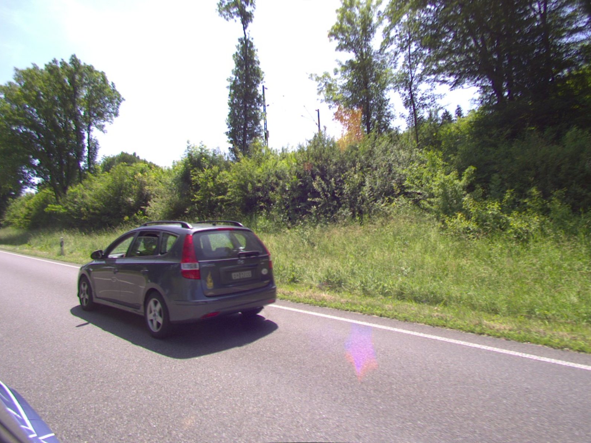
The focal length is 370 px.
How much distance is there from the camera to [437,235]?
11.0 m

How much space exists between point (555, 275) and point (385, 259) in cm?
394

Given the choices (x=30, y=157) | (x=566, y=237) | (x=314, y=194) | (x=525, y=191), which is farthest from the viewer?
(x=30, y=157)

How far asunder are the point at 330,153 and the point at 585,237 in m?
10.4

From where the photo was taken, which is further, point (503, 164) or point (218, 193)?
point (218, 193)

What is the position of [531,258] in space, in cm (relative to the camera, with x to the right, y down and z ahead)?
(556, 85, 847)

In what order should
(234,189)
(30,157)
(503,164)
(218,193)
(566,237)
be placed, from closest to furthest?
(566,237) → (503,164) → (234,189) → (218,193) → (30,157)

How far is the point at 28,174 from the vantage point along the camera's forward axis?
4443 centimetres

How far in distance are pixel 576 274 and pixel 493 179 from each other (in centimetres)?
730

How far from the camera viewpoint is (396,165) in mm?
17170

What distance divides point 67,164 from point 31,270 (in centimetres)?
4156

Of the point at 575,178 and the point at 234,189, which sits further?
the point at 234,189

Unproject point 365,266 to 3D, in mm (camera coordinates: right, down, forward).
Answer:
(2033, 1273, 10610)

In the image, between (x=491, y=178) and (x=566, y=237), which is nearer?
(x=566, y=237)

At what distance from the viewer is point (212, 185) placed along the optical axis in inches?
867

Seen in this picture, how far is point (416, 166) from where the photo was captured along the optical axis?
1595 centimetres

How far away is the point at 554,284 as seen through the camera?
21.8 feet

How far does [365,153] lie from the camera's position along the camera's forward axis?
18157mm

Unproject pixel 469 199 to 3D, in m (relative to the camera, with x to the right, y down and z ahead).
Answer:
(5.53, -0.69, 11.50)

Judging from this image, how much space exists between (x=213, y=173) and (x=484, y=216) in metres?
15.9

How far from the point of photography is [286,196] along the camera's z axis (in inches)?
679

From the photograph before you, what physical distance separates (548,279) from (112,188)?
31.7m

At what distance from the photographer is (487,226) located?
9669 millimetres
